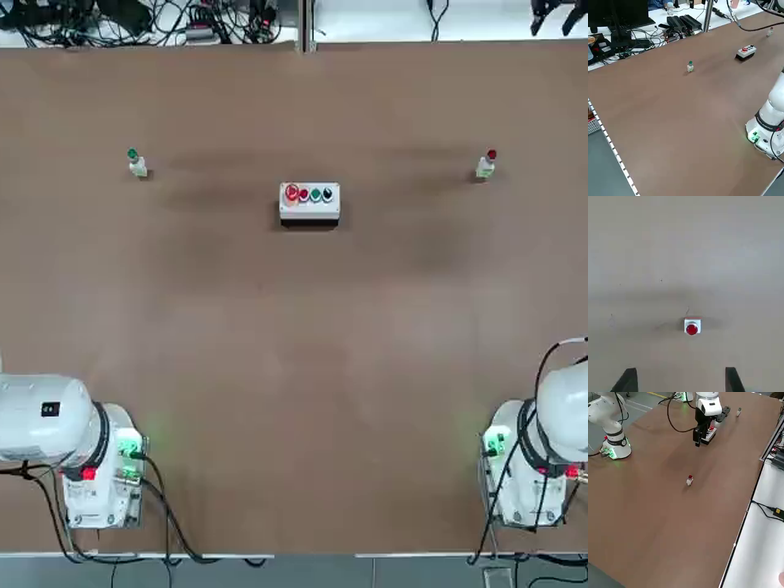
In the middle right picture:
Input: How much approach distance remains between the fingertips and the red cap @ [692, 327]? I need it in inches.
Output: Approximately 11.4 in.
